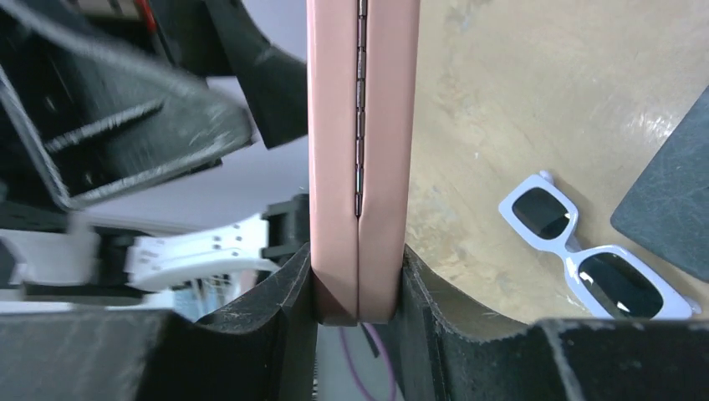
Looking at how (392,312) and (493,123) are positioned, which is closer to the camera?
(392,312)

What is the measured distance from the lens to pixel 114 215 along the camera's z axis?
645 mm

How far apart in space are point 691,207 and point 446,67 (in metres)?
0.31

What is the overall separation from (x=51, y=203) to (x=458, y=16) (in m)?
0.45

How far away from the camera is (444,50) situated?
1.503 ft

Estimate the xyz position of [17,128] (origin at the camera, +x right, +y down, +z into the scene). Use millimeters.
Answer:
(-125, -28, 131)

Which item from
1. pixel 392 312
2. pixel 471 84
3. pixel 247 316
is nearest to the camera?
pixel 247 316

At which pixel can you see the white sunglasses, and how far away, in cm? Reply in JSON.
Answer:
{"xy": [620, 282], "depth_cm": 23.6}

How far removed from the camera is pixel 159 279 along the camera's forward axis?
451 millimetres

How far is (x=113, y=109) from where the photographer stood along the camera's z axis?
0.13 meters

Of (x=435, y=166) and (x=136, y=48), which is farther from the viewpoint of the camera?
(x=435, y=166)

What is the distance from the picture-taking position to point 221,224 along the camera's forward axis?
741 mm

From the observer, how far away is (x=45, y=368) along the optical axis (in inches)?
1.21

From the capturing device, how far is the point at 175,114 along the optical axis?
125 mm

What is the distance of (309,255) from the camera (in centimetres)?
12.3

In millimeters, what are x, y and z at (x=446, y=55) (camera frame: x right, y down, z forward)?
(107, -188, 452)

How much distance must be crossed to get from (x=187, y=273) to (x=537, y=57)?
45.2 centimetres
